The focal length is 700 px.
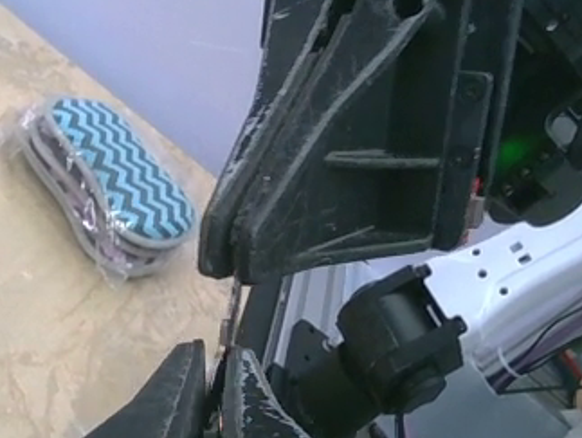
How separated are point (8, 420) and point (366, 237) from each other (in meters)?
0.29

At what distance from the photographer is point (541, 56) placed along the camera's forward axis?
279mm

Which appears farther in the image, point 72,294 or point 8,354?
point 72,294

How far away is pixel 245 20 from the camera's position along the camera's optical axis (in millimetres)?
724

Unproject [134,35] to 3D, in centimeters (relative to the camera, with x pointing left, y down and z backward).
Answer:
(16.6, -19.4, -74.2)

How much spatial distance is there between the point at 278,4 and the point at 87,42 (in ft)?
2.03

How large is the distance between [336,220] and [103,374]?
335 millimetres

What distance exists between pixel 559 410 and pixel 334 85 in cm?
90.0

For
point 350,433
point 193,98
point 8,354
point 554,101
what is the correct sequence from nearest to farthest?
point 554,101 < point 8,354 < point 350,433 < point 193,98

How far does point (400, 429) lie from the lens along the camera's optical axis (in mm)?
624

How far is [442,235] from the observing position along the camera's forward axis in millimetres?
200

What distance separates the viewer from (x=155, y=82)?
0.76 metres

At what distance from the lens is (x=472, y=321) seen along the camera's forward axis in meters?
0.48

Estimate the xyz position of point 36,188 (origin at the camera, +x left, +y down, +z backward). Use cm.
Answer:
(19.9, -2.4, -54.0)

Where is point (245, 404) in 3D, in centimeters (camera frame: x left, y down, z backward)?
(0.7, 2.9, -10.7)

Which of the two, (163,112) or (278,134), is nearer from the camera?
(278,134)

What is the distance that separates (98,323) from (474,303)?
26.2cm

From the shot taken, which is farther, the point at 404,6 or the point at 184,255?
the point at 184,255

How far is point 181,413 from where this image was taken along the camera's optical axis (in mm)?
103

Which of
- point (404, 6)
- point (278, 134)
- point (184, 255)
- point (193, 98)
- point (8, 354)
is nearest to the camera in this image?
point (278, 134)

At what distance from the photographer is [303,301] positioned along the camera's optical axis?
660mm

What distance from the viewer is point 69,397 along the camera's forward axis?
1.402 ft
